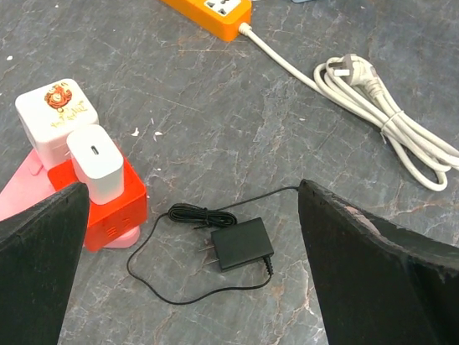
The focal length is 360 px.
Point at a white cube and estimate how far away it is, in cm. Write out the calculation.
Position in the image: (55, 111)
Endpoints: (27, 136), (89, 103)
Size in the image = sqrt((89 - 27)^2 + (136 - 103)^2) = 70 px
Actual size ≈ 5.9 cm
Depth = focal length * actual size / size in the image = 360 * 5.9 / 70 = 30.3 cm
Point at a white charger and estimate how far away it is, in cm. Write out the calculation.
Position in the image: (94, 163)
Endpoints: (78, 129), (117, 196)
Size in the image = sqrt((117 - 78)^2 + (196 - 129)^2) = 78 px
Actual size ≈ 5.7 cm
Depth = focal length * actual size / size in the image = 360 * 5.7 / 78 = 26.3 cm
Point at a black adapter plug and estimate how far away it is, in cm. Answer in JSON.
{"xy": [242, 243], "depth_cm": 32.0}
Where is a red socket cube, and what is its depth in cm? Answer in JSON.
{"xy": [116, 208], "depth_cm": 27.1}
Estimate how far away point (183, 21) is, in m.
0.468
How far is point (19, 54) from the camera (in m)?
0.458
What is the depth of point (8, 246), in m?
0.085
